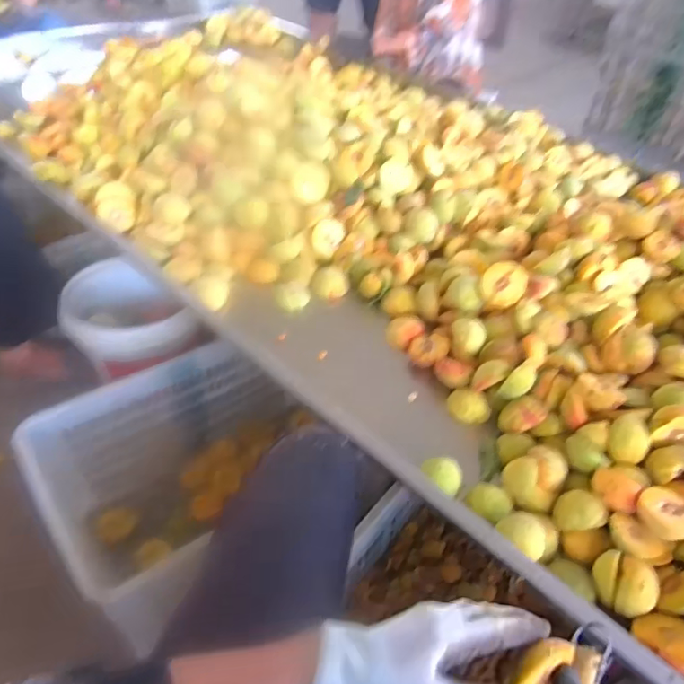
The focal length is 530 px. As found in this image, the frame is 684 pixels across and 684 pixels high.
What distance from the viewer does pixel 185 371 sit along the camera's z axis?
98.9cm

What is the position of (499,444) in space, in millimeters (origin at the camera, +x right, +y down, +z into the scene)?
(211, 136, 672)

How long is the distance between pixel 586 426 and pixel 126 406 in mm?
755

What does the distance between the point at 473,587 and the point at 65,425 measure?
0.698m

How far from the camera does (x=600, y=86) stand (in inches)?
76.41

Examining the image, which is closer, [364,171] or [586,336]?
[586,336]

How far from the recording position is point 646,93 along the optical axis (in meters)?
1.832

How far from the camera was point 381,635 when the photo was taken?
1.178 ft

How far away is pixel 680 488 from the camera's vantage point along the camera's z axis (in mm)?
554

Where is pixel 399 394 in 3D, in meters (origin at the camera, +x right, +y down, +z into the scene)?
(0.087, 0.077, 0.751)

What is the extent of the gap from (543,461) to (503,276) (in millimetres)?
296

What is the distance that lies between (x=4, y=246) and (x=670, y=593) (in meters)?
1.543

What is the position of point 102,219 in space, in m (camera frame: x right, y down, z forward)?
(-0.412, -0.212, 0.996)

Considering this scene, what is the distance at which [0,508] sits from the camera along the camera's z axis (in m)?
0.959

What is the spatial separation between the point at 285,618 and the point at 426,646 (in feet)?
0.679

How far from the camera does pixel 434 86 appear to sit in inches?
79.98

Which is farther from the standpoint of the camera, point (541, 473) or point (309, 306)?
point (309, 306)

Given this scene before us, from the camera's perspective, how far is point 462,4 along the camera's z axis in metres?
1.856

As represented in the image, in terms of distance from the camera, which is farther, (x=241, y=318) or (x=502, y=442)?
(x=241, y=318)

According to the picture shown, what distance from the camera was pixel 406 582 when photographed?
0.800 metres

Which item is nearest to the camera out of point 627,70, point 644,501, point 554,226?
point 644,501

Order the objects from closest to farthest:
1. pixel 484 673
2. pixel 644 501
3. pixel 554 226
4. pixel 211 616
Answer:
pixel 484 673 → pixel 211 616 → pixel 644 501 → pixel 554 226

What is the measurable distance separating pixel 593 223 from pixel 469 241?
0.223 meters
